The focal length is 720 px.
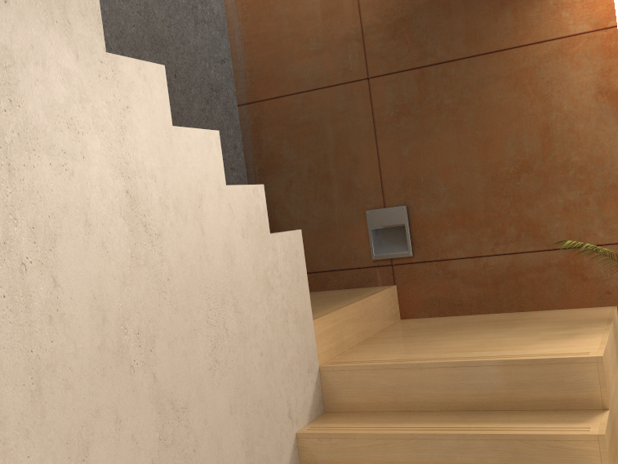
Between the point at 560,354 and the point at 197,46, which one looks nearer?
the point at 560,354

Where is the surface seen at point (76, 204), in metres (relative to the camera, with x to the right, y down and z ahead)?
(-0.56, -0.07, 1.77)

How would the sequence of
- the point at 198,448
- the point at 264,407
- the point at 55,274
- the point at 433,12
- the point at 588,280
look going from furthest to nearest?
the point at 433,12
the point at 588,280
the point at 264,407
the point at 198,448
the point at 55,274

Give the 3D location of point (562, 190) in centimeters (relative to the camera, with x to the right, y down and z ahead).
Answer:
(119, -19, 334)

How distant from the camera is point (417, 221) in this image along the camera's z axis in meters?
3.66

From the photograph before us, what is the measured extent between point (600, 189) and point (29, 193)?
8.35 feet

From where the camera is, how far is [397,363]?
2.70 metres

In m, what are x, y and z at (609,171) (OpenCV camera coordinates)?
(1.37, -0.28, 3.25)

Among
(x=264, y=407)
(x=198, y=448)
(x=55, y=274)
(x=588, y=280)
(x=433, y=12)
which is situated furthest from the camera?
(x=433, y=12)

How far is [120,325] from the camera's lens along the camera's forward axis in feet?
6.11

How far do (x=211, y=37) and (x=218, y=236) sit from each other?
6.34ft

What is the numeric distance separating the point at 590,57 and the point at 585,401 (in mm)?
1637

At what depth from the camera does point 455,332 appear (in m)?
3.16

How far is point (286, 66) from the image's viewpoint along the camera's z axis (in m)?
3.92

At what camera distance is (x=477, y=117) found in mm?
3486

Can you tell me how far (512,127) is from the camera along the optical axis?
11.2ft

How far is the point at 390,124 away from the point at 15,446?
2579 millimetres

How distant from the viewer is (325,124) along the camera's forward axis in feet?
12.6

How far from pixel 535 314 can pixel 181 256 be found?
192cm

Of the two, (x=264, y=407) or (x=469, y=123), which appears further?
(x=469, y=123)

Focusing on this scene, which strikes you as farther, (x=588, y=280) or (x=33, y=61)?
(x=588, y=280)

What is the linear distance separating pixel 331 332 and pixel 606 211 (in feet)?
4.57

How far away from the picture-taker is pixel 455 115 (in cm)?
353
